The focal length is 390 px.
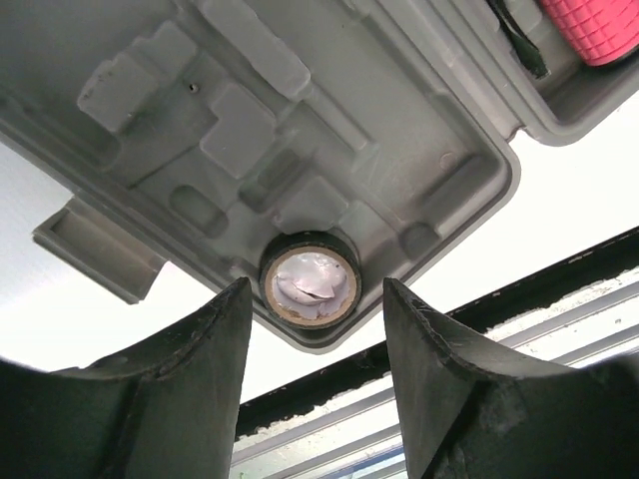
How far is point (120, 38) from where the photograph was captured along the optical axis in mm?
136

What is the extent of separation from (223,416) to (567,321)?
19.2 cm

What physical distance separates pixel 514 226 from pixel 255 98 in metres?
0.132

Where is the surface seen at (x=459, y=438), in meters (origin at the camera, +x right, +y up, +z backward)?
(0.025, -0.036, -0.069)

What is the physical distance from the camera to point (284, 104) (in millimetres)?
142

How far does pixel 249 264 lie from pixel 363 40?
100mm

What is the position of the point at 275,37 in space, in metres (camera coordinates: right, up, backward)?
(-0.016, 0.068, -0.130)

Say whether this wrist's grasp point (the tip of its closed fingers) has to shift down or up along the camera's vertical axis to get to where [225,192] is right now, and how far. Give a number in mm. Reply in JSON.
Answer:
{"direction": "up", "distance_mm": 38}

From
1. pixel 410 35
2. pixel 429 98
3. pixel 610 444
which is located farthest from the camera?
pixel 429 98

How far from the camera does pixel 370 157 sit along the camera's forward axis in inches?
6.28

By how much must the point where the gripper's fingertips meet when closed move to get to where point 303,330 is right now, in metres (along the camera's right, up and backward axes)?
(-0.007, -0.023, -0.028)

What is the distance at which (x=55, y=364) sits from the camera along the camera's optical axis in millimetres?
200

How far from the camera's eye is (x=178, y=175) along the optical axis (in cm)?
15.3

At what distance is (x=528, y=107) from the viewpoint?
137 millimetres

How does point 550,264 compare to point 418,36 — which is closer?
point 418,36

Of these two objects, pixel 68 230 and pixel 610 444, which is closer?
pixel 610 444

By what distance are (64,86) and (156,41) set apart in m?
0.043

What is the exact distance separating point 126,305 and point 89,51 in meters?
0.112

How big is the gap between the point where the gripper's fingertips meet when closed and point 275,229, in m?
0.033

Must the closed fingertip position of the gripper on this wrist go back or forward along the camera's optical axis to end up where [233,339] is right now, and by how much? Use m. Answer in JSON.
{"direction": "back", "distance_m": 0.032}

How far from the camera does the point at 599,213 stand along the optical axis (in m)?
0.184

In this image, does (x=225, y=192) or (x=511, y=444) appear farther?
(x=225, y=192)

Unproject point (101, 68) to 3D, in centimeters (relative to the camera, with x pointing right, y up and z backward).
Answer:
(-7.3, 5.7, -12.7)

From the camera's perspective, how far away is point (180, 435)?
2.91 inches

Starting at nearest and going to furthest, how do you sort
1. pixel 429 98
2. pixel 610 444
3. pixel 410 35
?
pixel 610 444 → pixel 410 35 → pixel 429 98

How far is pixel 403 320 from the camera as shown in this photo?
0.112 metres
